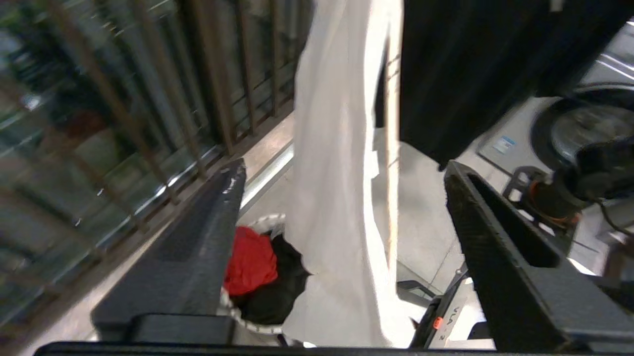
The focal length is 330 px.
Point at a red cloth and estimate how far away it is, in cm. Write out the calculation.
Pixel: (251, 268)
Opposite edges: (247, 293), (261, 235)
Size in the image = √((261 − 247)² + (293 − 235)²) = 60 px
Real size ≈ 17.4 cm
Distance = focal length × real size / size in the image = 330 × 17.4 / 60 = 95.7 cm
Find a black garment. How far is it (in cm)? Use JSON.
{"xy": [265, 305], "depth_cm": 94.5}
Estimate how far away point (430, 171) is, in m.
1.552
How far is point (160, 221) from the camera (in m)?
1.042
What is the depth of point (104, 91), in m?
0.683
